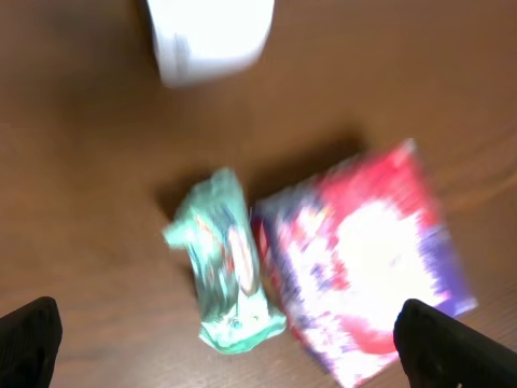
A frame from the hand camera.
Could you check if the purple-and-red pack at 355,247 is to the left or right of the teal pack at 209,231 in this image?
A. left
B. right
B. right
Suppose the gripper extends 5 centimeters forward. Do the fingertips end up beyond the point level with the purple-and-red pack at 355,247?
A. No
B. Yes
A. No
